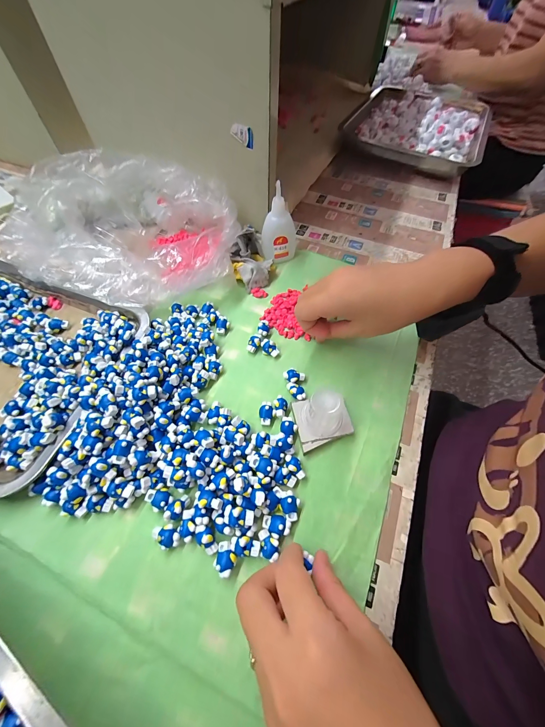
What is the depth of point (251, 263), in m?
0.337
